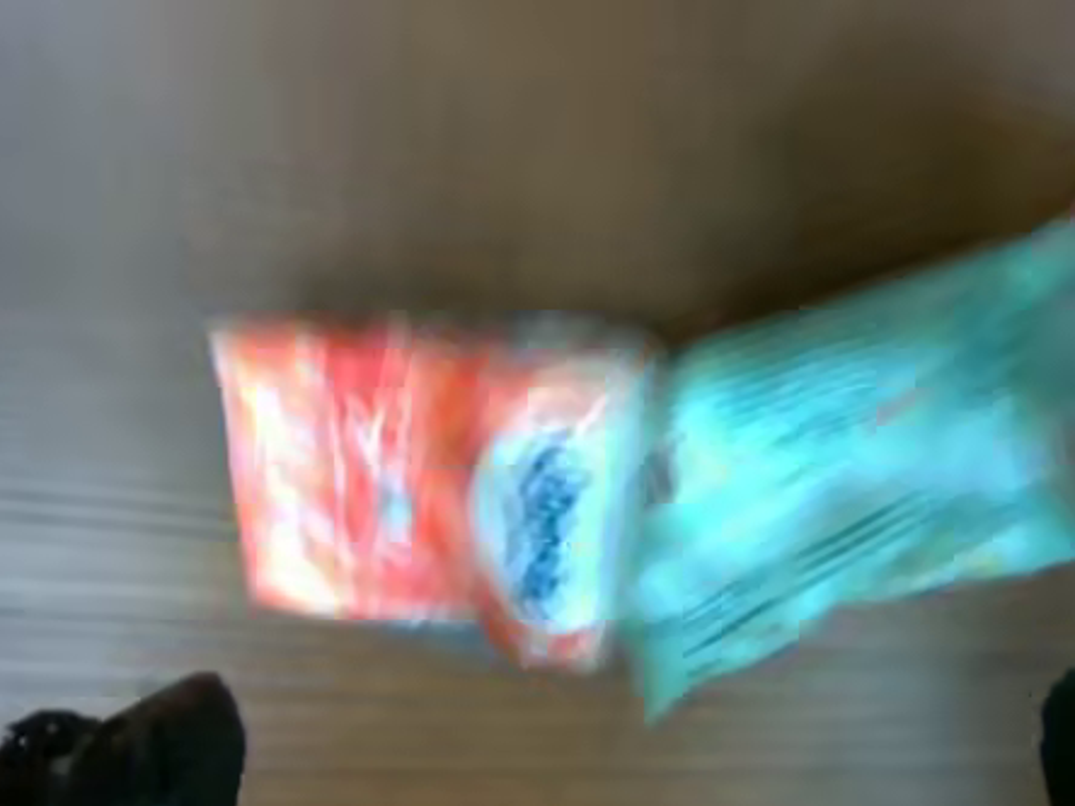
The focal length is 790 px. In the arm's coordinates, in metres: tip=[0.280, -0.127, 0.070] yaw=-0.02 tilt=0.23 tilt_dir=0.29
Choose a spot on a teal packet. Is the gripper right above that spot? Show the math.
Teal packet: at (863, 487)
Spot straight below the gripper: (582, 524)
Offset right in the picture ~ 0.062 m
Offset up in the picture ~ -0.005 m (measured parallel to the ground, though from here the point appears above the landing spot)
Picture right, in the arm's axes = (cos(yaw), sin(yaw)) = (cos(-0.02), sin(-0.02)) = (1.000, -0.020)
Picture up, in the arm's axes = (-sin(yaw), cos(yaw)) = (0.020, 1.000)
Move = offset right * picture right + offset up * picture up = 0.062 * (1.000, -0.020) + (-0.005) * (0.020, 1.000) = (0.062, -0.006) m
Goal = tip + move = (0.280, -0.127) + (0.062, -0.006) = (0.342, -0.133) m
Length of the move = sqrt(0.062**2 + (-0.006)**2) = 0.062 m
Lined up (within 0.02 m)? 0.062 >= 0.02, so no
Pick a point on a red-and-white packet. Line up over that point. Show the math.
Red-and-white packet: at (391, 494)
Spot straight below the gripper: (582, 524)
Offset right in the picture ~ -0.032 m
Offset up in the picture ~ 0.006 m
Picture right, in the arm's axes = (cos(yaw), sin(yaw)) = (cos(-0.02), sin(-0.02)) = (1.000, -0.020)
Picture up, in the arm's axes = (-sin(yaw), cos(yaw)) = (0.020, 1.000)
Move = offset right * picture right + offset up * picture up = -0.032 * (1.000, -0.020) + 0.006 * (0.020, 1.000) = (-0.032, 0.007) m
Goal = tip + move = (0.280, -0.127) + (-0.032, 0.007) = (0.248, -0.120) m
Length of the move = sqrt((-0.032)**2 + 0.007**2) = 0.033 m
Lined up to begin with (within 0.02 m)? 0.033 >= 0.02, so no
